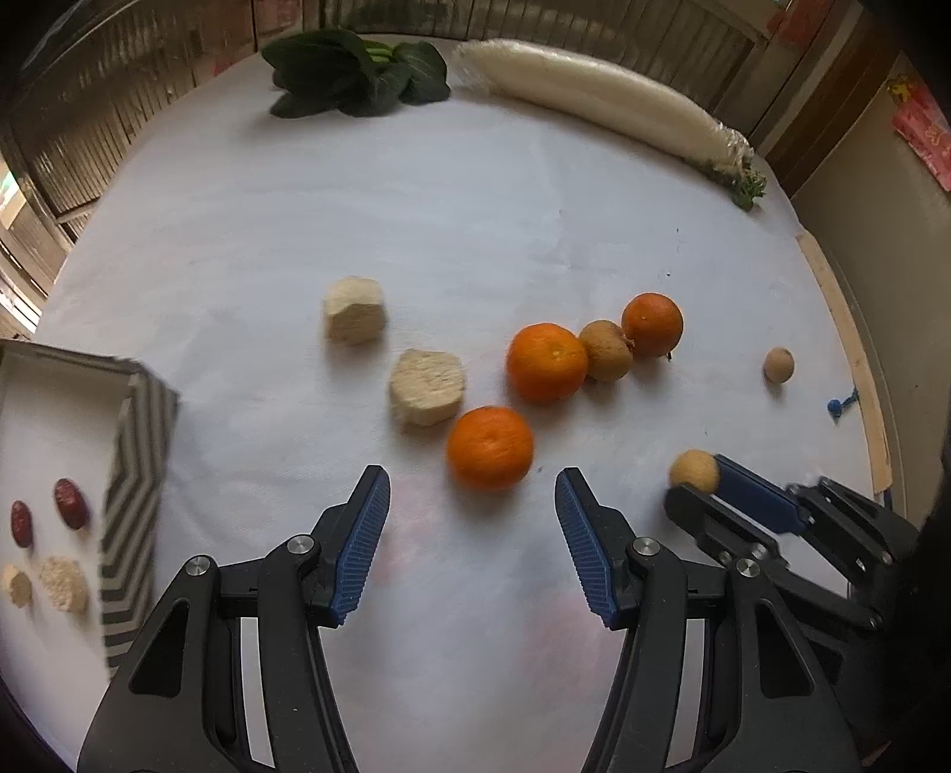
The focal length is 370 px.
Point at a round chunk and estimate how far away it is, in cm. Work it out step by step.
Pixel: (427, 382)
Edges: (388, 384), (463, 392)
Size in pixels = √((463 − 388)² + (392 − 384)²) = 75 px
True size ≈ 2.8 cm
Distance = focal length × true size ÷ size in pixels = 370 × 2.8 ÷ 75 = 13.8 cm
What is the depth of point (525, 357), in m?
0.140
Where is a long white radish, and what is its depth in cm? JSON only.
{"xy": [609, 95], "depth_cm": 22.8}
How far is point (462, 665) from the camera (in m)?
0.113
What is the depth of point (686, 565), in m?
0.071
